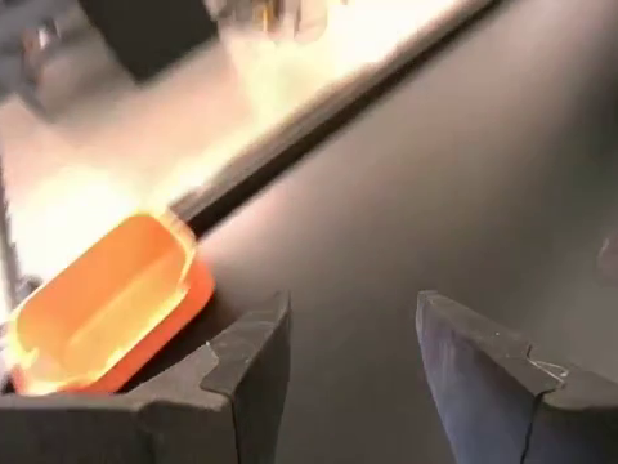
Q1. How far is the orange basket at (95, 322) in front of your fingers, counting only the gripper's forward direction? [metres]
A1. It's 0.234 m.

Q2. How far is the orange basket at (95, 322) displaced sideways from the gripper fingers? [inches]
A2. It's 8.5 in left.

